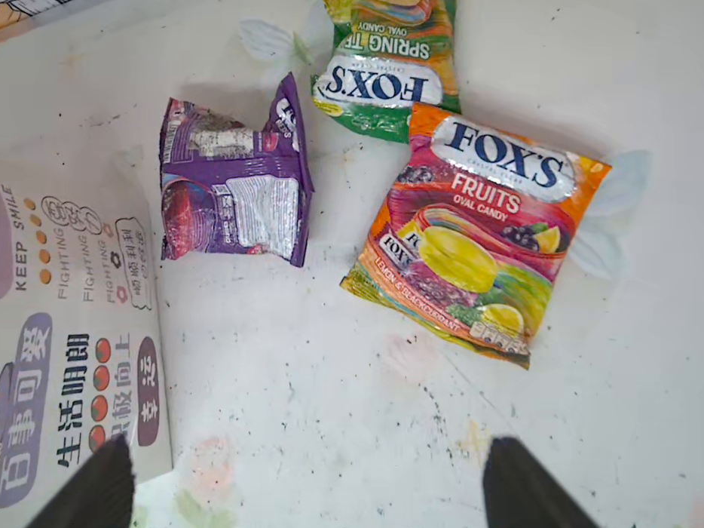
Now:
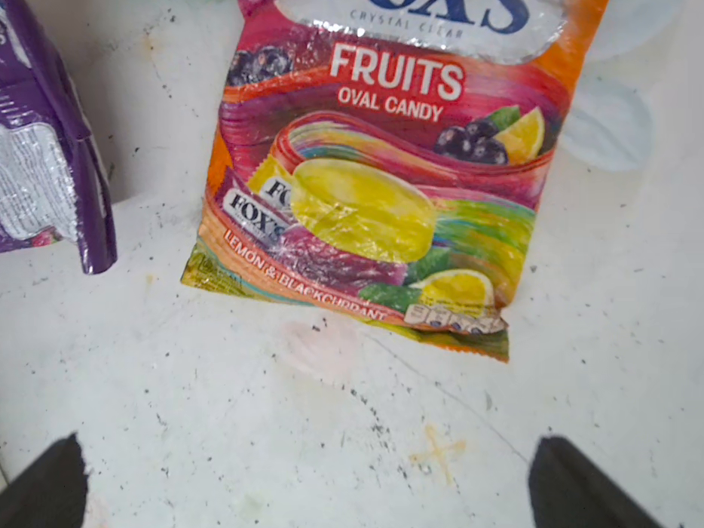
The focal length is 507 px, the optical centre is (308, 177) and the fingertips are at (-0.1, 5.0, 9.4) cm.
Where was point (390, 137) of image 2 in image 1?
[478, 224]
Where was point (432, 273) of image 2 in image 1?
[490, 303]
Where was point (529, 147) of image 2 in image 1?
[551, 245]
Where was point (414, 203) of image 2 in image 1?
[486, 260]
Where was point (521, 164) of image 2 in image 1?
[546, 254]
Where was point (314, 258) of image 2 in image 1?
[425, 281]
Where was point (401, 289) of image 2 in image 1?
[471, 309]
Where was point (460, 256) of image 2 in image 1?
[507, 297]
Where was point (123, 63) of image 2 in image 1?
[326, 165]
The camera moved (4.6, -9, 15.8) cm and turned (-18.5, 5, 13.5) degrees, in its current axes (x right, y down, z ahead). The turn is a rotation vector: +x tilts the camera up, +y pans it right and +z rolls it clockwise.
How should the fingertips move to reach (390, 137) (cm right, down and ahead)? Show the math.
Same point in image 1: (478, 224)
Lens distortion: small, but non-square pixels can throw off triangulation
Depth by eye ≈ 17.3 cm
Right of the camera = (x - centre x) * depth / focal length = (390 - 308) * 17.3 / 507 = 2.8 cm
Down from the camera = (y - centre y) * depth / focal length = (137 - 177) * 17.3 / 507 = -1.4 cm
From the fingertips = (right, down, depth) - fingertips = (2.8, -1.4, 17.3) - (-0.1, 5.0, 9.4) = (2.9, -6.4, 7.9) cm
Between the fingers? no
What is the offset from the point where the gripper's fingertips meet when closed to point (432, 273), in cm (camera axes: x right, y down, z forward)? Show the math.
Same point in image 1: (490, 303)
Lens distortion: small
Corrected for the turn = (490, 303) rotated by (18.5, -5, -13.5) degrees = (444, 98)
Disparity in y = 98 - 273 = -175 px
Pixels from centre = 98 - 177 = -79 px
Depth = (focal length * move down - pixels from centre * move ahead) / disparity = (507 * (-9) - (-79) * 15.8) / (-175) = (-4563 - (-1248.2)) / (-175) = -3314.8 / (-175) = 18.9 cm
Right of the camera ≈ 4.6 cm
Down from the camera ≈ 3.3 cm
From the fingertips = (right, down, depth) - fingertips = (4.6, 3.3, 18.9) - (-0.1, 5.0, 9.4) = (4.7, -1.7, 9.5) cm
Between the fingers? no
